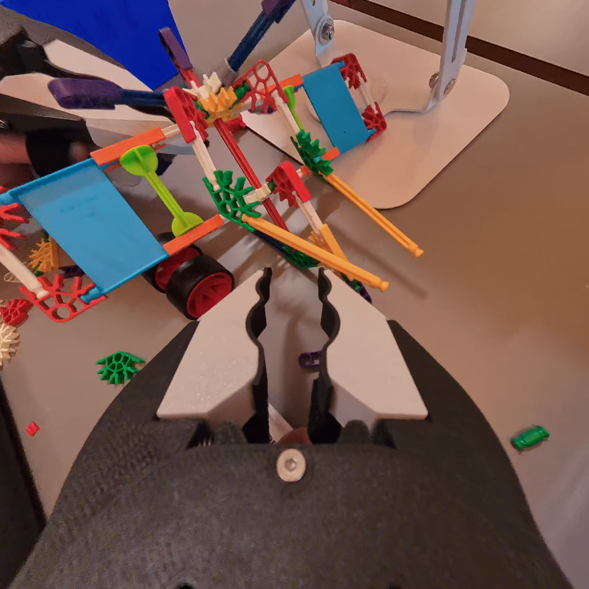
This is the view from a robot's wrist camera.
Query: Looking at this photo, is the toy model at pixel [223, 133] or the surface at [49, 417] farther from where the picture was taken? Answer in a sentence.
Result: The surface at [49, 417] is more distant.
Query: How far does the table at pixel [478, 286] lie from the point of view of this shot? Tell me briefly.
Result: 166 mm or so.
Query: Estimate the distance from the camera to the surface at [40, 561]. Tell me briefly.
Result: 41 mm.
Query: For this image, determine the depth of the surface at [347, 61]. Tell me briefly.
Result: Roughly 176 mm.
